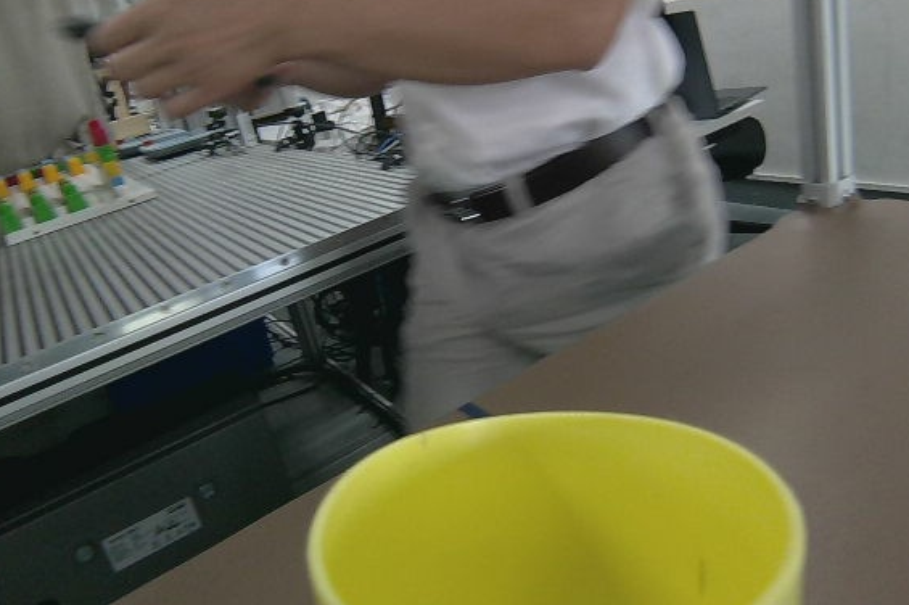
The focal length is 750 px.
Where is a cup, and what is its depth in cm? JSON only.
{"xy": [539, 520], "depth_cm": 15.7}
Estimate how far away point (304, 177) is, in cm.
151.0
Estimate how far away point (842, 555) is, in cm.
31.3
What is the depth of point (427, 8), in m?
0.52
